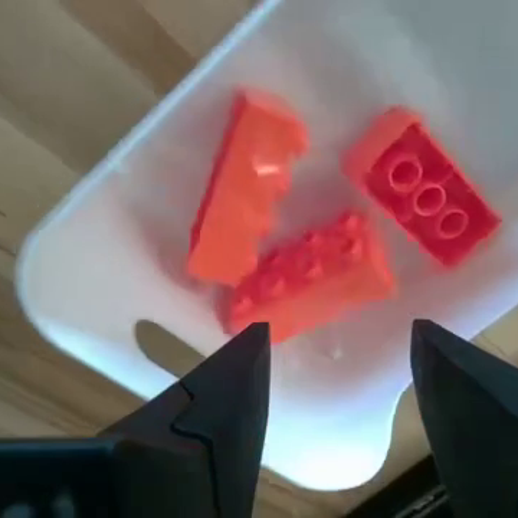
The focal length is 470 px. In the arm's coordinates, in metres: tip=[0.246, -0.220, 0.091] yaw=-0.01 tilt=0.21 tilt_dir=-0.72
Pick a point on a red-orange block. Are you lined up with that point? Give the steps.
Red-orange block: at (323, 274)
Spot straight below the gripper: (290, 194)
Gap right in the image ≈ 0.008 m
Gap up in the image ≈ -0.021 m
Image right, in the arm's axes = (cos(yaw), sin(yaw)) = (cos(-0.01), sin(-0.01)) = (1.000, -0.010)
Image up, in the arm's axes = (-sin(yaw), cos(yaw)) = (0.010, 1.000)
Move = gap right × image right + gap up × image up = 0.008 × (1.000, -0.010) + (-0.021) × (0.010, 1.000) = (0.008, -0.021) m
New position = tip + move = (0.246, -0.220) + (0.008, -0.021) = (0.254, -0.241) m
Length of the move = √(0.008² + (-0.021)²) = 0.022 m
Lined up (within 0.02 m)? 0.022 ≥ 0.02, so no
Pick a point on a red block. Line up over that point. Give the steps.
Red block: at (399, 164)
Spot straight below the gripper: (290, 194)
Gap right in the image ≈ 0.037 m
Gap up in the image ≈ 0.018 m
Image right, in the arm's axes = (cos(yaw), sin(yaw)) = (cos(-0.01), sin(-0.01)) = (1.000, -0.010)
Image up, in the arm's axes = (-sin(yaw), cos(yaw)) = (0.010, 1.000)
Move = gap right × image right + gap up × image up = 0.037 × (1.000, -0.010) + 0.018 × (0.010, 1.000) = (0.037, 0.018) m
New position = tip + move = (0.246, -0.220) + (0.037, 0.018) = (0.283, -0.202) m
Length of the move = √(0.037² + 0.018²) = 0.041 m
Lined up to begin with (within 0.02 m)? 0.041 ≥ 0.02, so no
